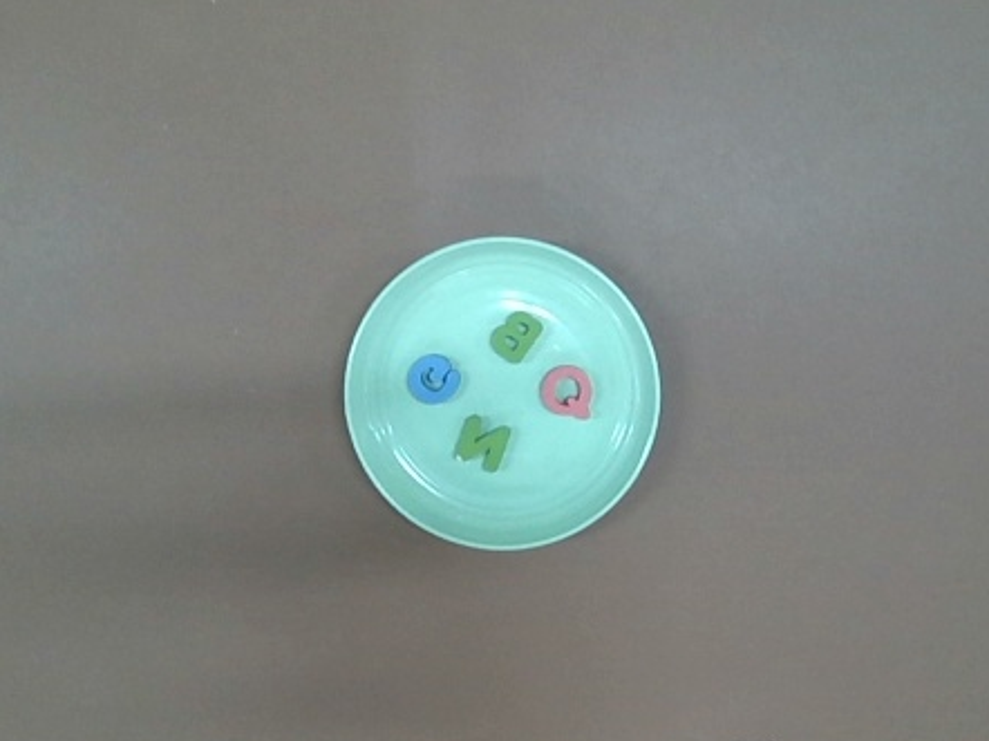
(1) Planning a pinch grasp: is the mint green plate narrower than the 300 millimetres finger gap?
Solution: yes
